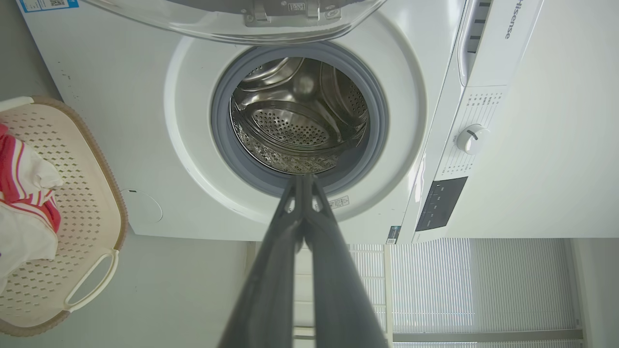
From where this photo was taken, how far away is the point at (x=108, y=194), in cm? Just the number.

44.1

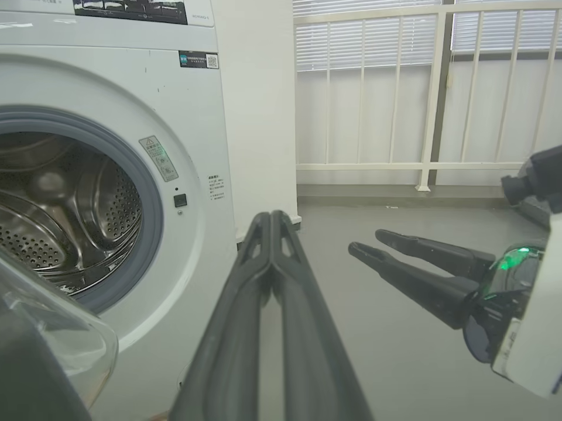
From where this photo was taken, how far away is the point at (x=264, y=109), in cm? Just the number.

122.4

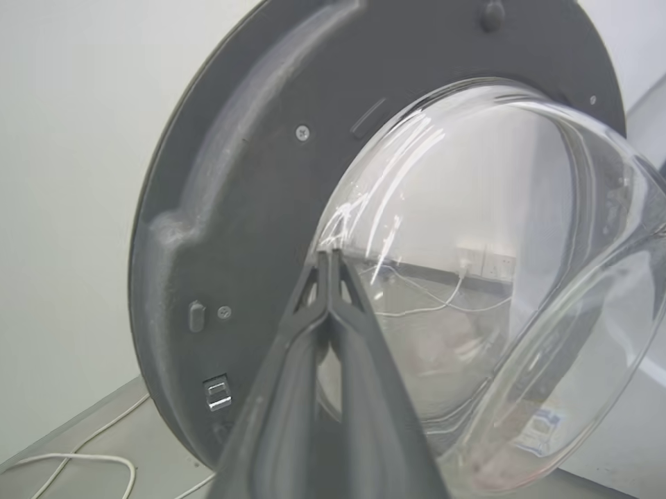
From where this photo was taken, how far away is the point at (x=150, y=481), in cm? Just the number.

66.3

